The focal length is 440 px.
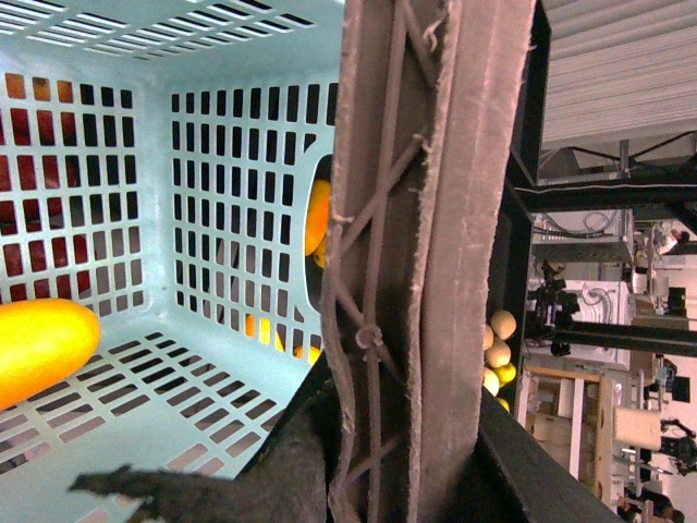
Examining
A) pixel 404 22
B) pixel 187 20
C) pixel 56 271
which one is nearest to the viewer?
pixel 404 22

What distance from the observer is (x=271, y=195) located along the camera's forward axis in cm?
28.6

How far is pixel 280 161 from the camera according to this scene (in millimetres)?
296

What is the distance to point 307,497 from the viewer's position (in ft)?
0.205

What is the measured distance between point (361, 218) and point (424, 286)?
0.016 m

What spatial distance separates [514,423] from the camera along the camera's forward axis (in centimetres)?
7.6

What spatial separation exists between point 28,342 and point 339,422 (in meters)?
0.265

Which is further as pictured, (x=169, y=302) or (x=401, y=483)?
(x=169, y=302)

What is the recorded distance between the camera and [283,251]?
317mm

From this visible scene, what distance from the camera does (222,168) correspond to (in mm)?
333

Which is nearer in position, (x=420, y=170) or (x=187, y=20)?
(x=420, y=170)

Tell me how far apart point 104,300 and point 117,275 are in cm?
2.2

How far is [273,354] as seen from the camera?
0.334m

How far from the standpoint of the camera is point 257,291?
336 millimetres

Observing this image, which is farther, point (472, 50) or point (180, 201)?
point (180, 201)

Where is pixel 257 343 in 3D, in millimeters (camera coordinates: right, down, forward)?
(-71, 60, 345)

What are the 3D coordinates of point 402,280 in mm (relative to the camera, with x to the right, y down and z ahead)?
(10, 2, 77)

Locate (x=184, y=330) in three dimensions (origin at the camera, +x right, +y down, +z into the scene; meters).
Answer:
(-0.138, 0.054, 0.367)

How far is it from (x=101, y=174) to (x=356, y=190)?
0.309 metres

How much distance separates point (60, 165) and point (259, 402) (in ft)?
0.692

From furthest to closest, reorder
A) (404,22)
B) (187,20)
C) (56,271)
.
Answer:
1. (56,271)
2. (187,20)
3. (404,22)

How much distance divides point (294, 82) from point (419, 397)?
26.0 centimetres

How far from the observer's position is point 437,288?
75mm
